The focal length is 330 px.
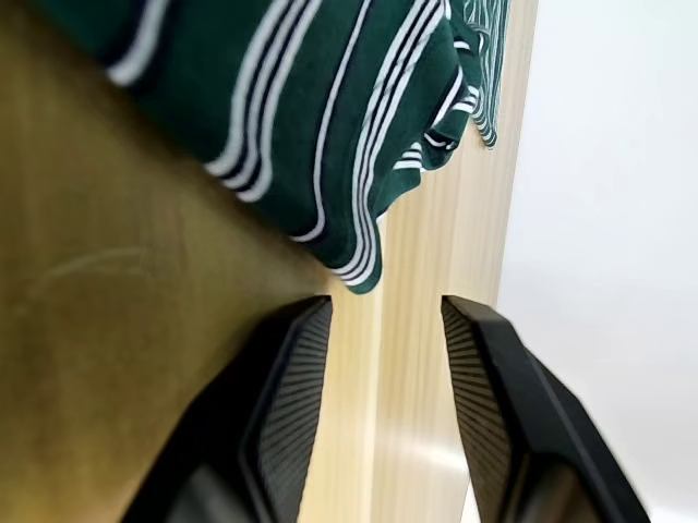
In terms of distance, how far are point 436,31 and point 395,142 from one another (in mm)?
34

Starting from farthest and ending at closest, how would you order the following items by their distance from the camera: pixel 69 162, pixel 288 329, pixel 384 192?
pixel 384 192, pixel 288 329, pixel 69 162

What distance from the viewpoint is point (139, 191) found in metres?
0.06

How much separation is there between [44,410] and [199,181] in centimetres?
4.7

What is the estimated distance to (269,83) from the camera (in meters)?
0.07

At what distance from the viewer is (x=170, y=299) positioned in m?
0.07

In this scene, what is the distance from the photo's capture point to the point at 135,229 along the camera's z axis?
59 millimetres

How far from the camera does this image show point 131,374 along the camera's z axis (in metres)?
0.06

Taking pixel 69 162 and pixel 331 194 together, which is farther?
pixel 331 194

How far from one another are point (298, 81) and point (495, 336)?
0.223 feet

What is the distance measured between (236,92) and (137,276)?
0.04 meters

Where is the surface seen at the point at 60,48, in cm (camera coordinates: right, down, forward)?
(-4.3, -3.4, 4.7)

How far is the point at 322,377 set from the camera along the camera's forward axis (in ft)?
0.29

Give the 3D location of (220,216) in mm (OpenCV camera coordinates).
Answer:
(-30, -14, 72)

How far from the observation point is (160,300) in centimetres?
6.4

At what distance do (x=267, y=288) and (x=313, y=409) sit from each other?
0.03 metres

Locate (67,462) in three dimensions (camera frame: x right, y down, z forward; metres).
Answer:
(-0.049, 0.030, 0.055)

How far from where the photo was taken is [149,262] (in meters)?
0.06

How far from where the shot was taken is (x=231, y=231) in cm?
7.4

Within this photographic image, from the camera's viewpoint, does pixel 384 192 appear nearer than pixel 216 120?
No

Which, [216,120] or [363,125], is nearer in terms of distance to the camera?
[216,120]

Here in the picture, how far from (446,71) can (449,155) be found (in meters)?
0.04

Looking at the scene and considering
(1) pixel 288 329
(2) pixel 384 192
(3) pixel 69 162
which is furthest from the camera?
(2) pixel 384 192
